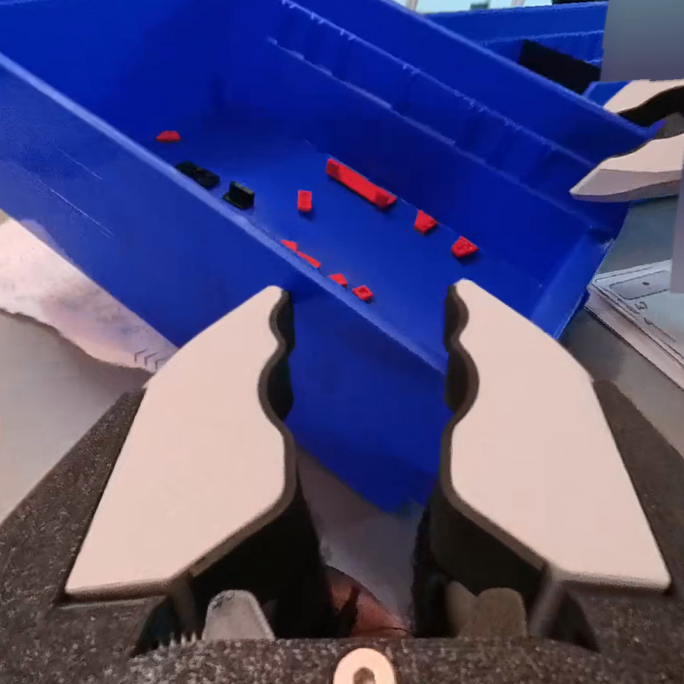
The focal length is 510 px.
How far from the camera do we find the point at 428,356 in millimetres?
130

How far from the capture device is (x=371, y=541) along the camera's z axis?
19.1 cm

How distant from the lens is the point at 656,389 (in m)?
0.247

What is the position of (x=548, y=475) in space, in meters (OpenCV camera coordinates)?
(0.031, 0.019, 0.075)

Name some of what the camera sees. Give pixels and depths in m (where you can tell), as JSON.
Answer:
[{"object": "large blue bin", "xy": [52, 83]}, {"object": "crumpled paper", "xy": [39, 289], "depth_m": 0.292}]

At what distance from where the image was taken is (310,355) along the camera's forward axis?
0.158 metres

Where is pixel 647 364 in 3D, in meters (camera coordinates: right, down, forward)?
(0.159, 0.011, 0.259)

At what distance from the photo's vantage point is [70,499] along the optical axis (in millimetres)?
76

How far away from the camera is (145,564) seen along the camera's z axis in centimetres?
6.7

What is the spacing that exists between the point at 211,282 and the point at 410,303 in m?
0.132

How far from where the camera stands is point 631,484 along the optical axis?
73mm

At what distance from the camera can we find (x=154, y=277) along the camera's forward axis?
0.192 metres
